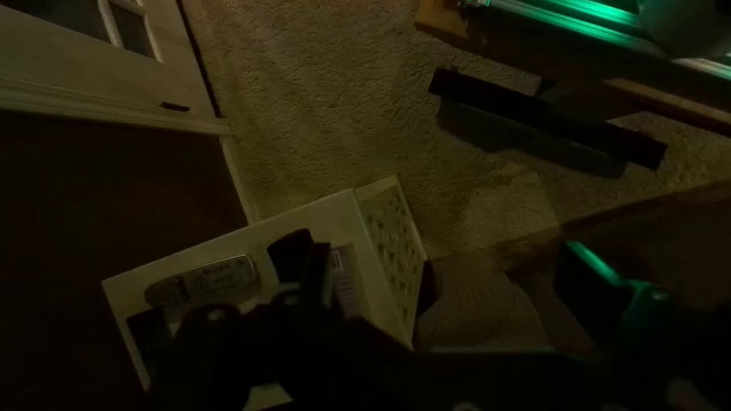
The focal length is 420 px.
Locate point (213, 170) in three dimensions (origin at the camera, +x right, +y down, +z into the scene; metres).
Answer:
(-0.435, -0.107, 1.185)

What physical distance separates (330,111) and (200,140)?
387 millimetres

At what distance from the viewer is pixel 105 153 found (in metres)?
0.822

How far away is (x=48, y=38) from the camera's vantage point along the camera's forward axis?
791 mm

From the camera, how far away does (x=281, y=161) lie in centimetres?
134.0

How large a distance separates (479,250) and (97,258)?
956 millimetres

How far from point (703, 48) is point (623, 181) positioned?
80.1 cm

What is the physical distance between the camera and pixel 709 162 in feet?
3.641

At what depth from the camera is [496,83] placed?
3.904 ft

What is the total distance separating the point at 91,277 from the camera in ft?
2.271

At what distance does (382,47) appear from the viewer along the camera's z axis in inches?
48.82

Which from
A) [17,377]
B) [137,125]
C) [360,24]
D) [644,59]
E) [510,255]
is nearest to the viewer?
[644,59]

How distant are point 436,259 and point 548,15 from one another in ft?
2.878

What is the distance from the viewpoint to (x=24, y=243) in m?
0.609

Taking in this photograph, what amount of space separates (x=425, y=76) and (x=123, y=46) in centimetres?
79.1

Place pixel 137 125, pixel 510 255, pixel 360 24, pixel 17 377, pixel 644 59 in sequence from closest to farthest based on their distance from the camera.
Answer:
pixel 644 59 → pixel 17 377 → pixel 137 125 → pixel 510 255 → pixel 360 24

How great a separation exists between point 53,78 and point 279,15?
2.308ft

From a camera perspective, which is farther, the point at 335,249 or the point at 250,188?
the point at 250,188

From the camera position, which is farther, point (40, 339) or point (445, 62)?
point (445, 62)

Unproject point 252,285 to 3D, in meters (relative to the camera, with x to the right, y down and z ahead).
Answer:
(-0.162, 0.109, 0.590)

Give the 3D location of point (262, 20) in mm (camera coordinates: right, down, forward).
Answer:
(-326, -586, 1305)

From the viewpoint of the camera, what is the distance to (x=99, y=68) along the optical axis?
0.892 metres

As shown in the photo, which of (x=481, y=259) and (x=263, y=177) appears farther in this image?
(x=263, y=177)
